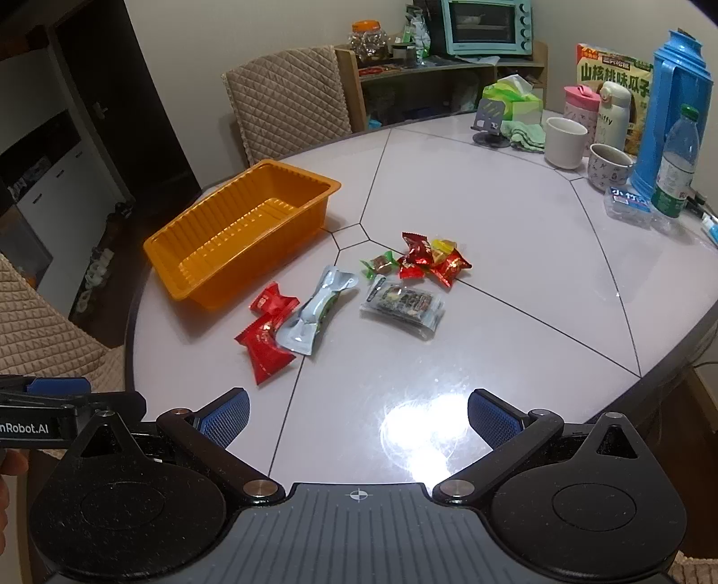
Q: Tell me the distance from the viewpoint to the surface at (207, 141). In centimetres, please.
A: Somewhere near 130.4cm.
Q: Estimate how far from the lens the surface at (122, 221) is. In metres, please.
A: About 2.353m from the camera.
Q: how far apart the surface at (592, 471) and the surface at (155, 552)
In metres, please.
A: Somewhere around 0.083m.
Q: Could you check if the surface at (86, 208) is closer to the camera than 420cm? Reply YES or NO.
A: YES.
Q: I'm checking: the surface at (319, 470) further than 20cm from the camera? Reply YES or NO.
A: YES.
